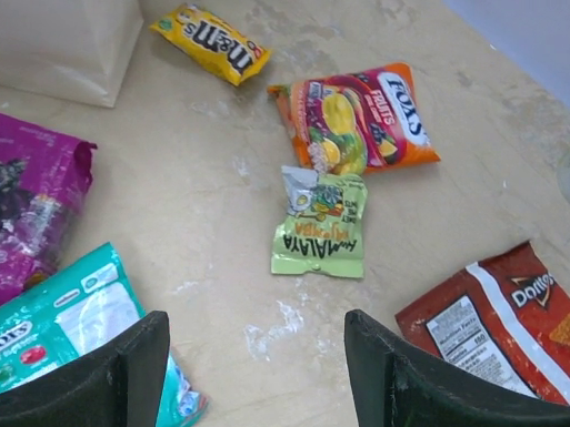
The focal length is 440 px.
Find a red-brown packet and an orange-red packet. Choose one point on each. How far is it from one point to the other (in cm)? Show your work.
Red-brown packet: pixel (500, 321), depth ≈ 40.6 cm
Orange-red packet: pixel (352, 122), depth ≈ 42.4 cm
Offset in the image plane ≈ 23.5 cm
Depth offset = 42.4 - 40.6 = 1.8 cm
Straight-line distance = sqrt(offset in the image plane^2 + depth offset^2) = sqrt(23.5^2 + 1.8^2) = 23.6 cm
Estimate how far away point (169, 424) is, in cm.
34.5
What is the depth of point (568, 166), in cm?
46.6
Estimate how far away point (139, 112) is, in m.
0.44
